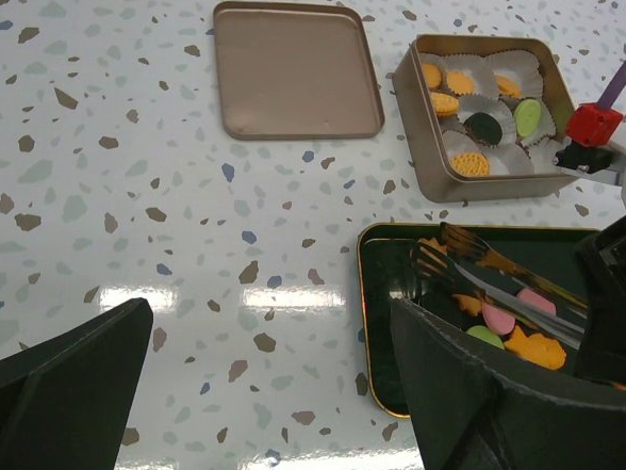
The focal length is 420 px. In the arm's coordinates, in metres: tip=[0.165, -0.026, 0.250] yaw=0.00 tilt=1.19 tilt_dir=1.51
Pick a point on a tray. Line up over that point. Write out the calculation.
Tray: at (296, 75)
Spot straight below the gripper: (236, 355)
Offset right in the image ≈ 0.054 m
Offset up in the image ≈ 0.316 m
Image right, in the arm's axes = (cos(yaw), sin(yaw)) = (cos(0.00), sin(0.00)) = (1.000, 0.000)
Image up, in the arm's axes = (-sin(yaw), cos(yaw)) = (0.000, 1.000)
Move = offset right × image right + offset up × image up = 0.054 × (1.000, 0.000) + 0.316 × (0.000, 1.000) = (0.054, 0.316) m
New position = tip + move = (0.165, -0.026) + (0.054, 0.316) = (0.219, 0.290) m
Distance to move = √(0.054² + 0.316²) = 0.321 m
Lined up before moving (within 0.02 m)? 0.321 ≥ 0.02, so no
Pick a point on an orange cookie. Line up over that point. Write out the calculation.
Orange cookie: at (468, 164)
Spot straight below the gripper: (236, 355)
Offset right in the image ≈ 0.243 m
Offset up in the image ≈ 0.204 m
Image right, in the arm's axes = (cos(yaw), sin(yaw)) = (cos(0.00), sin(0.00)) = (1.000, 0.000)
Image up, in the arm's axes = (-sin(yaw), cos(yaw)) = (0.000, 1.000)
Move = offset right × image right + offset up × image up = 0.243 × (1.000, 0.000) + 0.204 × (0.000, 1.000) = (0.243, 0.204) m
New position = tip + move = (0.165, -0.026) + (0.243, 0.204) = (0.408, 0.178) m
Distance to move = √(0.243² + 0.204²) = 0.317 m
Lined up before moving (within 0.02 m)? 0.317 ≥ 0.02, so no
